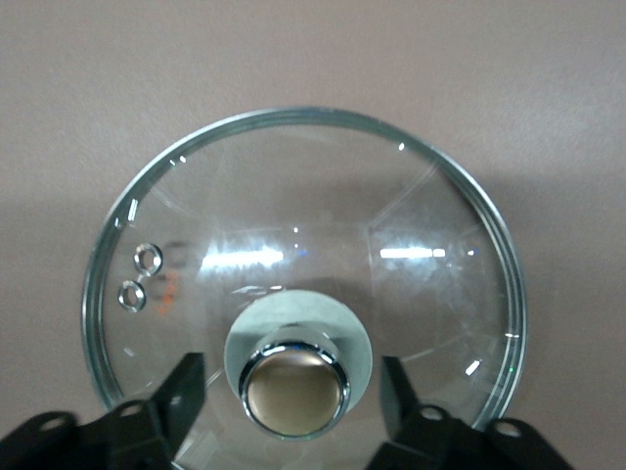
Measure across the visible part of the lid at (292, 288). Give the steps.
Real size ≈ 24.1 cm
Edges: (84, 288), (522, 288)
Size in pixels = 522 − 84 = 438 px
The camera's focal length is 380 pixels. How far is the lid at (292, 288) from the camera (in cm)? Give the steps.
Depth = focal length × real size / size in pixels = 380 × 24.1 / 438 = 20.9 cm
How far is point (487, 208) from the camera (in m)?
0.200
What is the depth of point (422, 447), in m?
0.090
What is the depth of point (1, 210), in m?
0.202
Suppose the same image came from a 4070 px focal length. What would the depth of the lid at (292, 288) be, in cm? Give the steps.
Depth = focal length × real size / size in pixels = 4070 × 24.1 / 438 = 223.9 cm
